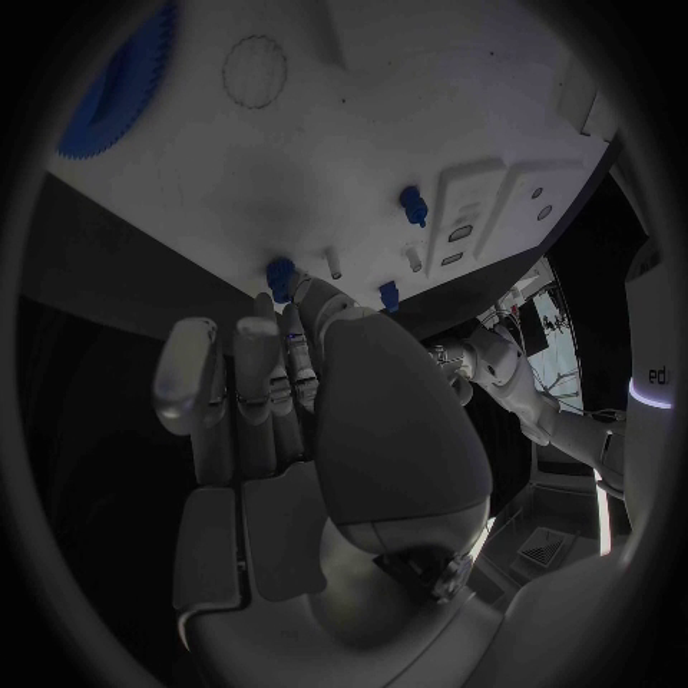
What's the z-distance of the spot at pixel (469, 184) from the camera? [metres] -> 0.092
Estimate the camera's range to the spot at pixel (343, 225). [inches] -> 4.6
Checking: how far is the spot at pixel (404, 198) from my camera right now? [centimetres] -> 10.2
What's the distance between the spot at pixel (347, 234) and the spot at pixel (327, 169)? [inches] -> 1.8
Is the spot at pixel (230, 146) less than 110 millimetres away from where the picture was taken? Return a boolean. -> True
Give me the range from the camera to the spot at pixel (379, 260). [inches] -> 6.3
